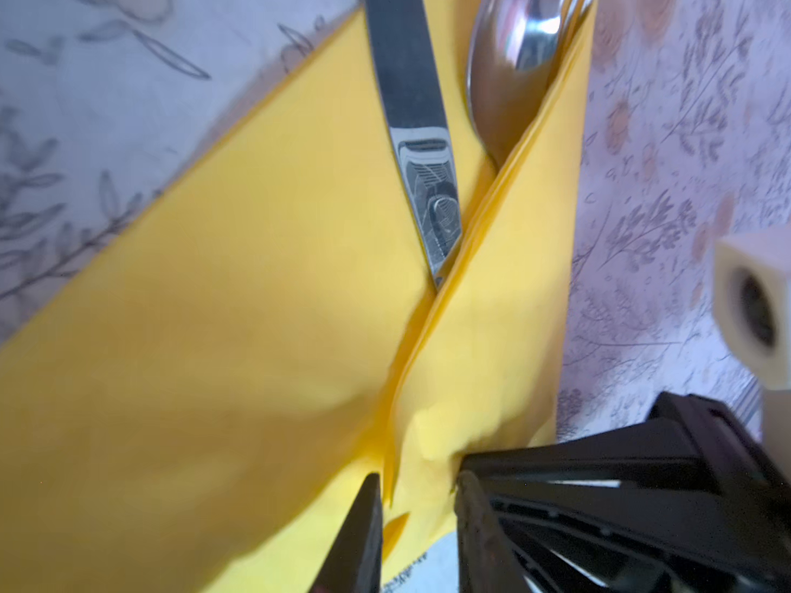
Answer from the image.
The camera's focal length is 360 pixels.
Q1. What distance lies between the spoon at <515, 38> and the tips of the gripper?
A: 7 cm
B: 4 cm
C: 11 cm
A1. C

Q2. Left/right offset of the yellow paper napkin at <251, 361> with respect to the end effector?
A: right: 4 cm
B: left: 4 cm
A2. B

Q3. alignment move for the knife at <396, 15>?
A: left: 1 cm, down: 10 cm
B: left: 1 cm, up: 10 cm
A3. B

